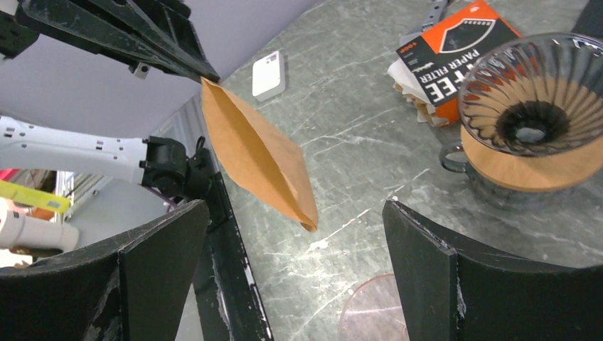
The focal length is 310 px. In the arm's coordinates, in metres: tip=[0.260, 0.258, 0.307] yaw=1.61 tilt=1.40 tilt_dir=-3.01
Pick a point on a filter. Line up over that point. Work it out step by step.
Filter: pixel (530, 101)
Spot straight below the gripper: (417, 287)
Offset right in the picture ≈ 0.152 m
Offset up in the picture ≈ 0.139 m
Picture right, in the arm's axes = (cos(yaw), sin(yaw)) = (cos(1.61), sin(1.61)) = (-0.039, 0.999)
Picture up, in the arm's axes = (-sin(yaw), cos(yaw)) = (-0.999, -0.039)
Move = offset right · picture right + offset up · picture up = 0.152 · (-0.039, 0.999) + 0.139 · (-0.999, -0.039) = (-0.145, 0.146) m
New position = tip + move = (0.260, 0.258) + (-0.145, 0.146) = (0.115, 0.404) m
Length of the move = √((-0.145)² + 0.146²) = 0.206 m
Lined up before moving (within 0.02 m)? 0.206 ≥ 0.02, so no
